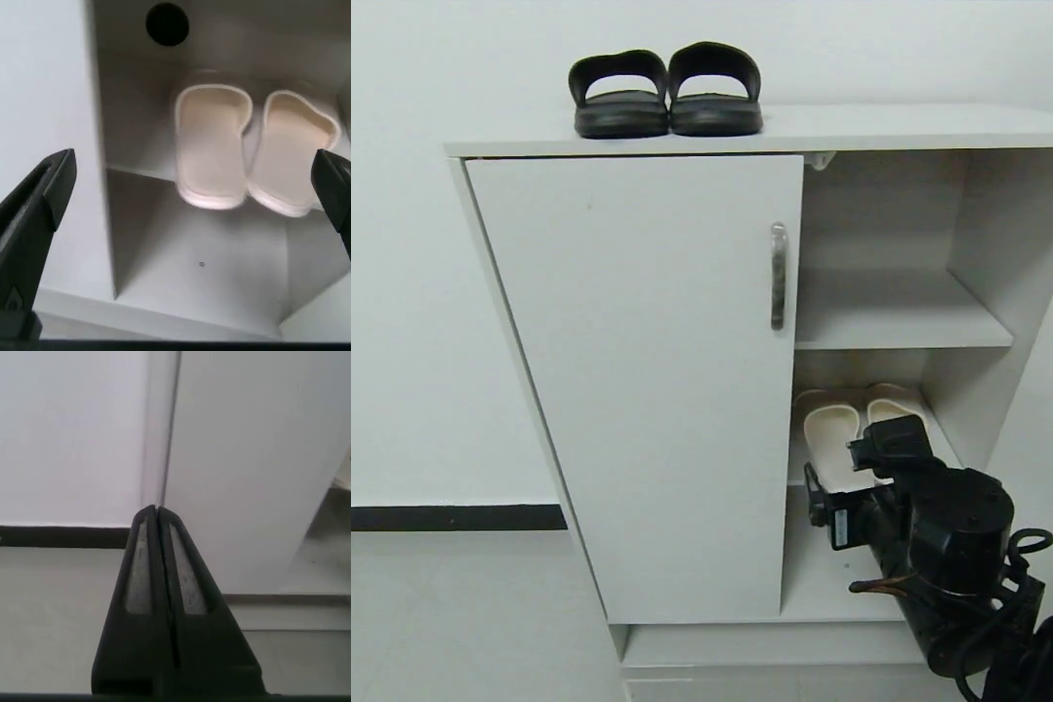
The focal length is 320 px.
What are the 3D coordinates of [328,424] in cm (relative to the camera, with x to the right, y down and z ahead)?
(19.2, -13.0, 43.3)

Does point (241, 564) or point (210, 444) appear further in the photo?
point (241, 564)

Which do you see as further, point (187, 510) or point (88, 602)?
point (88, 602)

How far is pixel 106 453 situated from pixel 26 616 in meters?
0.401

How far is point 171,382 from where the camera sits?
1.202 ft

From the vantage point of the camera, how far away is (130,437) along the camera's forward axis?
2.183 ft

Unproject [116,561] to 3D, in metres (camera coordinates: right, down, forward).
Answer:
(-0.153, 0.089, 0.797)

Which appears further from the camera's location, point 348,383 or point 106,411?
point 106,411

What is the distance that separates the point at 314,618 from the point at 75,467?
0.652 metres

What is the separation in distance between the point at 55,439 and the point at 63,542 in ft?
0.901

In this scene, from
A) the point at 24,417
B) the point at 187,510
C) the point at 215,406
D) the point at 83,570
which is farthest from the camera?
the point at 83,570

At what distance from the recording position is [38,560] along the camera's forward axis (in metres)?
0.765

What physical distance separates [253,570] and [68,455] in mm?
447

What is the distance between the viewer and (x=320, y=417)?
0.425 m

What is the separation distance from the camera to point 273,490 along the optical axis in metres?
0.483

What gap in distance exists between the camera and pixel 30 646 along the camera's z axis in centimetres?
60.8

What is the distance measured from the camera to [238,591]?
63.1cm

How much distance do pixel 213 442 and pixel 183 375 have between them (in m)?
0.094

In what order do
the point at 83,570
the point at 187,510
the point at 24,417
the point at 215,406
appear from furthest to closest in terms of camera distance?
the point at 83,570 → the point at 24,417 → the point at 187,510 → the point at 215,406

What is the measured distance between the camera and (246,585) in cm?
61.9

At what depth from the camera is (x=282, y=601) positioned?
78.0cm

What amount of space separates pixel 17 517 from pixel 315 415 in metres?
0.657

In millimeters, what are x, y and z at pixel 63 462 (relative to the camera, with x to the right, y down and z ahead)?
(-249, -143, 676)
